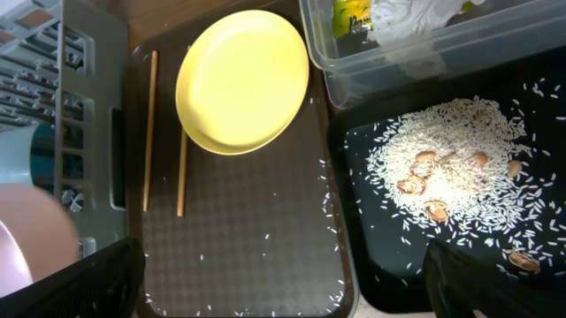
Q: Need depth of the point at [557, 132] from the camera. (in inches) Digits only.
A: 9.7
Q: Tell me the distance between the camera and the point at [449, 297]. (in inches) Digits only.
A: 3.2
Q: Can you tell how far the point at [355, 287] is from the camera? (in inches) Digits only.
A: 11.0
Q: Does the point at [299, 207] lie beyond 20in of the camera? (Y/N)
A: N.
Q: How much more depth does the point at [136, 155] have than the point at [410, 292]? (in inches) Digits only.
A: 5.9
